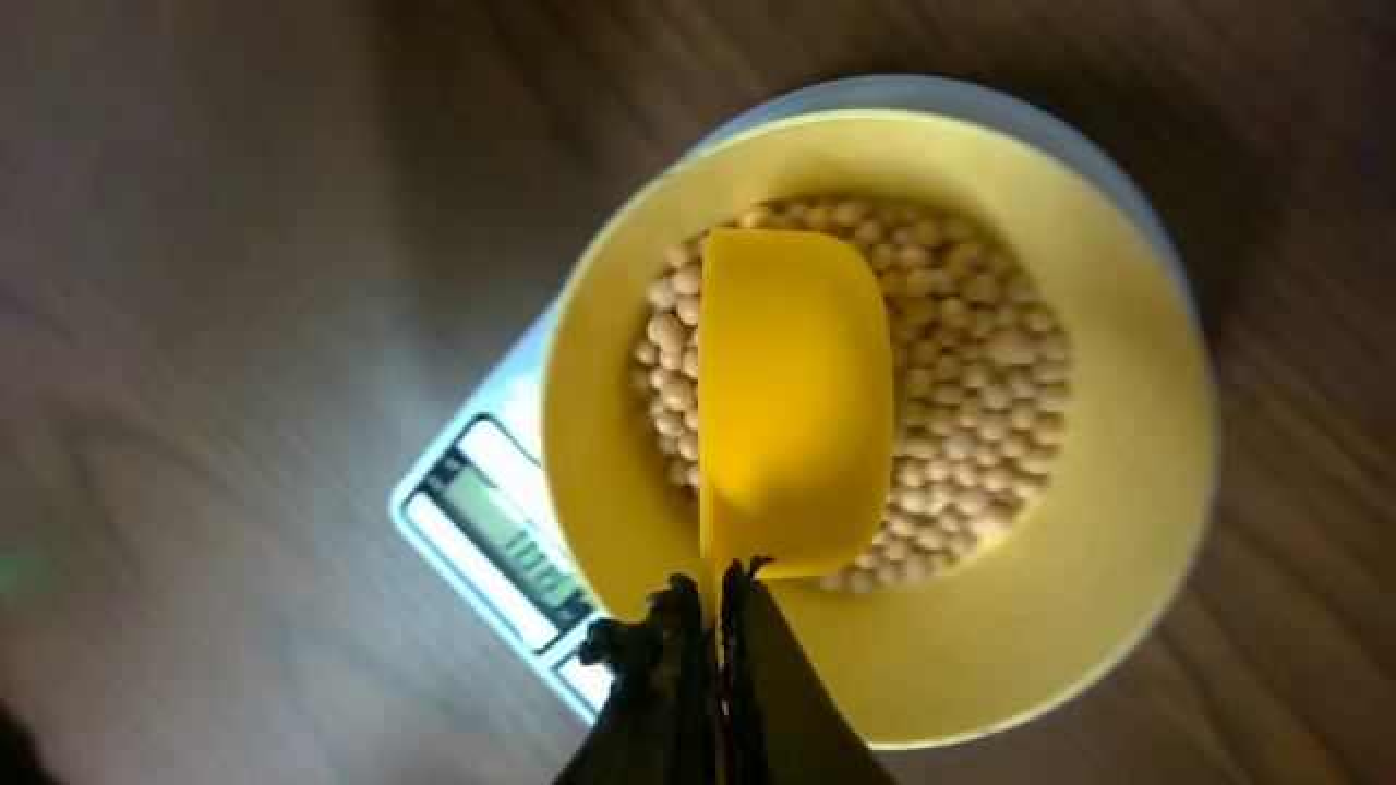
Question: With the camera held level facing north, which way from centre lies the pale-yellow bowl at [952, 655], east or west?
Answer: east

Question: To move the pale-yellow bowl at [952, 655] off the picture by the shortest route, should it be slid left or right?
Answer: right

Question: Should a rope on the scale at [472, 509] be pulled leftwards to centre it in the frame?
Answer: no

